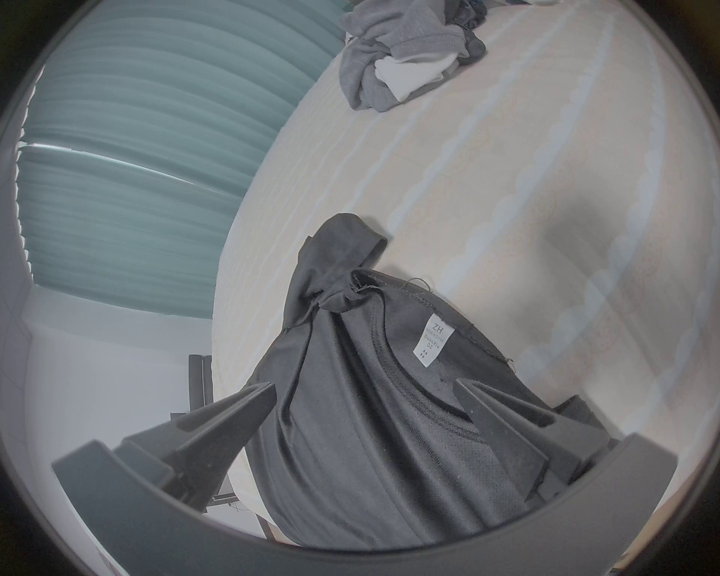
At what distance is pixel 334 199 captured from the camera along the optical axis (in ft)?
0.818

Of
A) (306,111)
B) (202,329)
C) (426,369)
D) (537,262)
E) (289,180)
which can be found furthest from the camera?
(202,329)

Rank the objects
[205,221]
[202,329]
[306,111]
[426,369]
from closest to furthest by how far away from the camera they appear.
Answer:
1. [426,369]
2. [306,111]
3. [205,221]
4. [202,329]

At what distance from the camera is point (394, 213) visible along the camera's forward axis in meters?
0.173

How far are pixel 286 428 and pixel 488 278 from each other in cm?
29.7

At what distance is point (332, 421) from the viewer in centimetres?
17.1

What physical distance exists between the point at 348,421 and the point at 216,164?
1.605 m

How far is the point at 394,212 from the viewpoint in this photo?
0.567ft

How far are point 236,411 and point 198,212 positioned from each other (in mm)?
1757

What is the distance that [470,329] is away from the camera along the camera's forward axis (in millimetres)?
109

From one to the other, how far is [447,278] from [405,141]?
0.160m

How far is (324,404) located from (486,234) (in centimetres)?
21.0

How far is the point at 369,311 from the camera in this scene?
0.555ft

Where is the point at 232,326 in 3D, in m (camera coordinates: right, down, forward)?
(-0.393, 0.118, 0.532)

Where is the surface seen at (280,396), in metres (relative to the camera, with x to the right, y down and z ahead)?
(-0.112, 0.153, 0.243)

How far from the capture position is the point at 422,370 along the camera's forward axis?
12.8 cm

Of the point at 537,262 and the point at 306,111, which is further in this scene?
the point at 306,111

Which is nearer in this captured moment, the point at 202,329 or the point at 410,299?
the point at 410,299

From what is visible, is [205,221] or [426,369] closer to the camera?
[426,369]

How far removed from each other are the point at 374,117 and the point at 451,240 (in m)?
0.239

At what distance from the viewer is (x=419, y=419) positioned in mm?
118

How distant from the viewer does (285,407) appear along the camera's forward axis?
23.3cm

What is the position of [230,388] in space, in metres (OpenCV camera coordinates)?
(-0.396, 0.306, 0.486)
